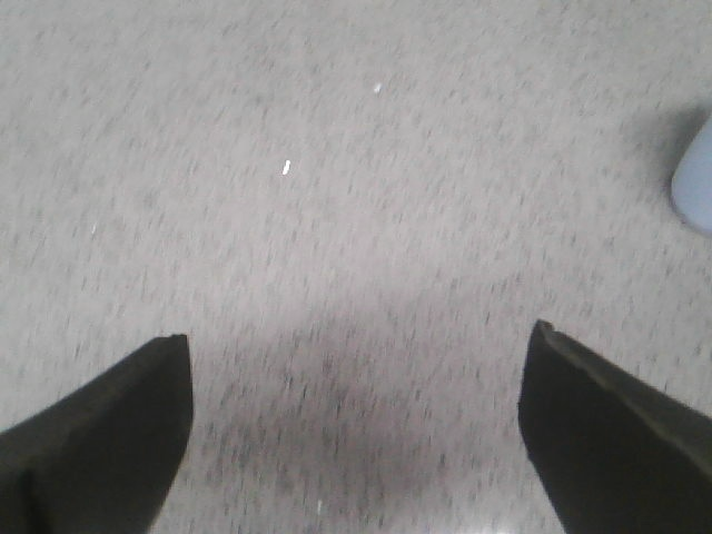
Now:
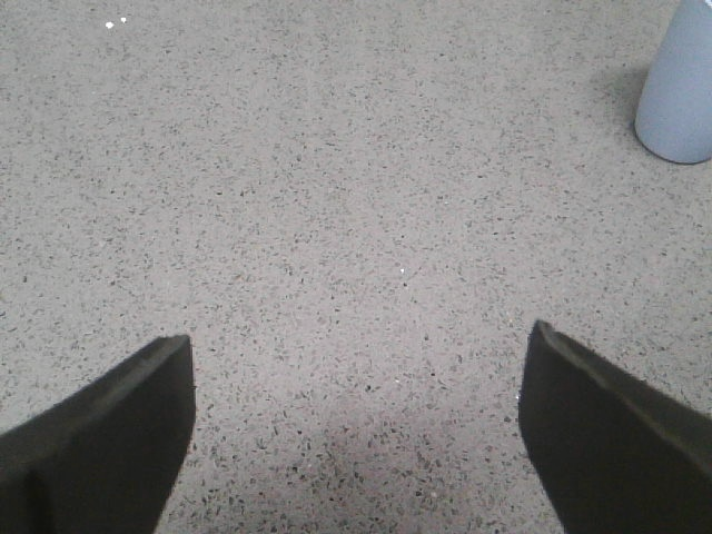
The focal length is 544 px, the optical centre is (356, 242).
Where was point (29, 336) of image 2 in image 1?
hidden
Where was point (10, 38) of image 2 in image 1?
out of view
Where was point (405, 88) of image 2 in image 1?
[411, 140]
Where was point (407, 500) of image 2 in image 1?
out of view
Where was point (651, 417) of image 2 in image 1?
on the gripper
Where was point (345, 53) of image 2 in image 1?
[341, 94]
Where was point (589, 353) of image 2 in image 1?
on the gripper
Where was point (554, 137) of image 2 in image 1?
[579, 205]
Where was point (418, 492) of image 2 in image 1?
out of view
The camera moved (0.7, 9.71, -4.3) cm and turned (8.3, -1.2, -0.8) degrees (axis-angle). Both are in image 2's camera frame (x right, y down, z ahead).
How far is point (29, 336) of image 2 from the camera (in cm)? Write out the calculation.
In image 1: hidden, so can't triangulate
Depth by eye ~ 28.6 cm
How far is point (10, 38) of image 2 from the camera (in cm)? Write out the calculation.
In image 1: out of view, so can't triangulate
Depth by eye ~ 41.7 cm
